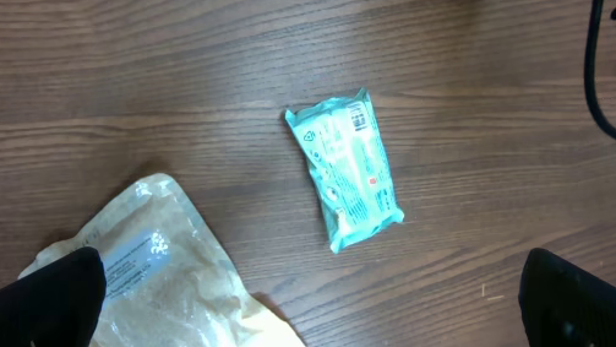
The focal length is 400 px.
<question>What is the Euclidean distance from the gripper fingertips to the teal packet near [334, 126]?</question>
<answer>25.4 cm</answer>
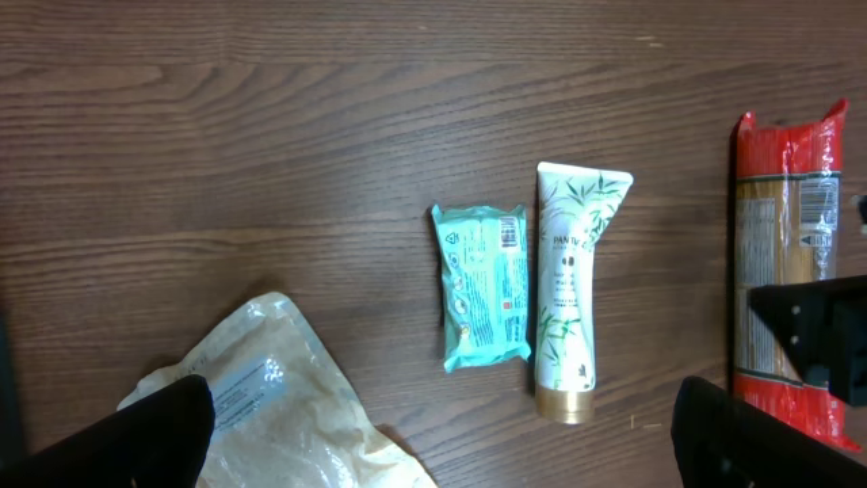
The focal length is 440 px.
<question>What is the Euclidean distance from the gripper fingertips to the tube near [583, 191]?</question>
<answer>30.1 cm</answer>
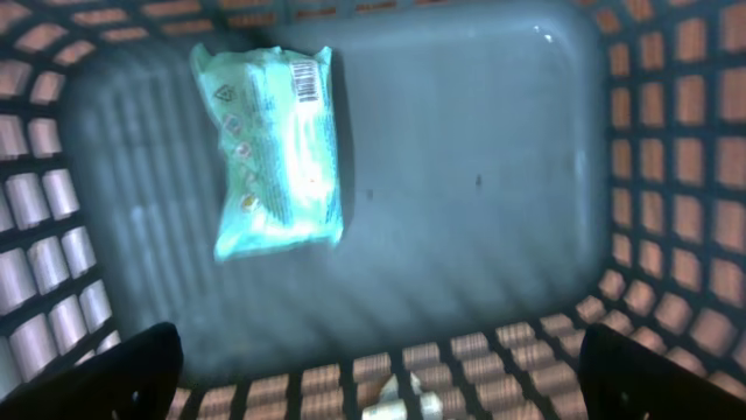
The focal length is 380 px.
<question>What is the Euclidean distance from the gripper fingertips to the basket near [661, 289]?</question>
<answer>24.5 cm</answer>
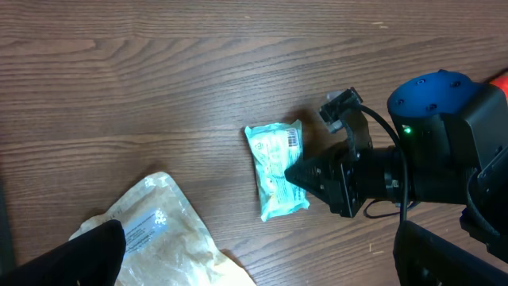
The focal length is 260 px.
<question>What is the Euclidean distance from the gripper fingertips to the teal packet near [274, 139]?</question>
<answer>25.8 cm</answer>
